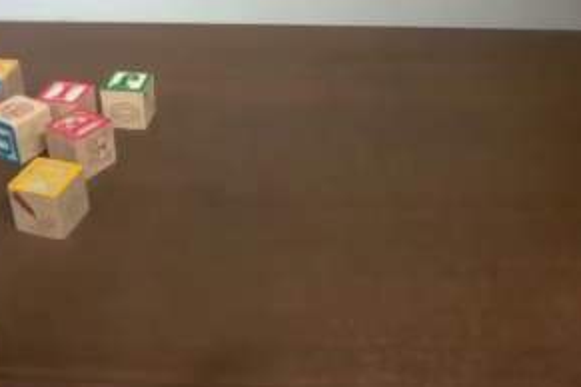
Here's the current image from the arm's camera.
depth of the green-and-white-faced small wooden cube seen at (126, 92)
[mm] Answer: 447 mm
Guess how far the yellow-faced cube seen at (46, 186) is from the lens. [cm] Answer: 35.0 cm
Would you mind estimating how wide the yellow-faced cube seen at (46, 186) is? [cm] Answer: 3.9 cm
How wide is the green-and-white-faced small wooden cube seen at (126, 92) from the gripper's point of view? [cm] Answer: 3.7 cm
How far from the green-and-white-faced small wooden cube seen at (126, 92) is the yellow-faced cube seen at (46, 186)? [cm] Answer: 11.2 cm
